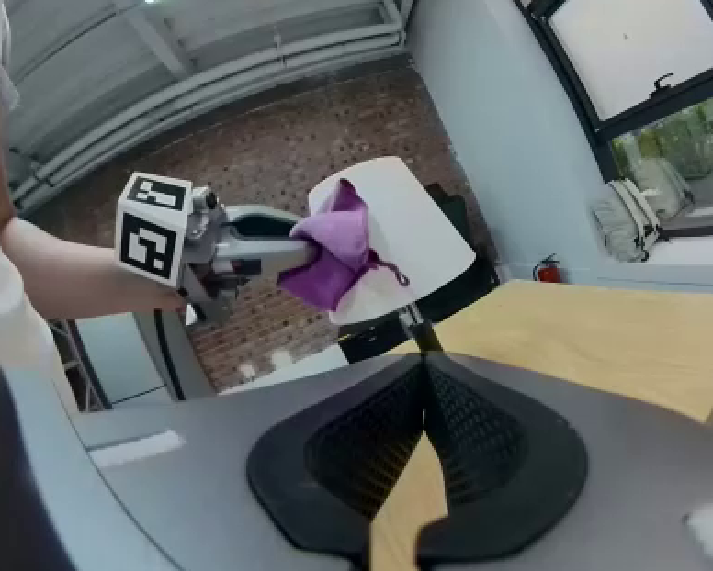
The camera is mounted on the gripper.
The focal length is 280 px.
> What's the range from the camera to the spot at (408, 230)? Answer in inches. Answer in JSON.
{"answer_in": 11.7}
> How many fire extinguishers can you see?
Just one.
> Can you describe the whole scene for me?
The tilted wide-angle view shows an indoor room with a brick surface, exposed pipes, a pale wall and a window with greenery outside. A gripper with marker patterns holds a purple cloth in front of a white rounded panel, while black jaws fill the foreground. There is a light wooden surface on the right, with a red fire extinguisher and a pale bag beyond it.
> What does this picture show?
A person's arm is beside a hand-held gripper with black-and-white markers that is holding a purple cloth, seen from above the black jaws of another gripper.
